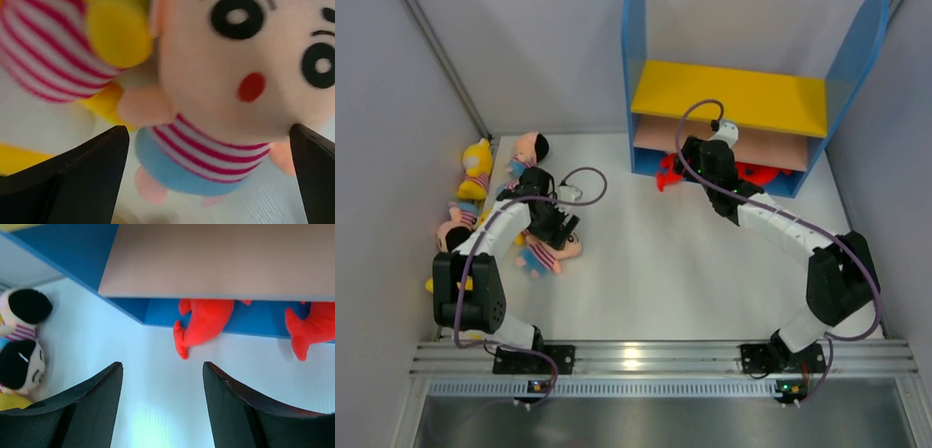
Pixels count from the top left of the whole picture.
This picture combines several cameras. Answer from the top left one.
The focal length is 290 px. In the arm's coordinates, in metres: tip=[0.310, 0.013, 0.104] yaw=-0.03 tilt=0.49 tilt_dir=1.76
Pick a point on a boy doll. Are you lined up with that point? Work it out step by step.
Boy doll: at (263, 65)
Going straight down, the gripper lands at: (209, 130)
Gap right in the picture ≈ 0.026 m
Gap up in the picture ≈ 0.039 m
Picture right, in the arm's axes = (cos(yaw), sin(yaw)) = (cos(-0.03), sin(-0.03)) = (1.000, -0.030)
Picture up, in the arm's axes = (-sin(yaw), cos(yaw)) = (0.030, 1.000)
Move = gap right × picture right + gap up × picture up = 0.026 × (1.000, -0.030) + 0.039 × (0.030, 1.000) = (0.027, 0.038) m
Goal = tip + move = (0.310, 0.013) + (0.027, 0.038) = (0.337, 0.051) m
Distance to move = √(0.027² + 0.038²) = 0.047 m
Lined up (within 0.02 m)? 0.047 ≥ 0.02, so no
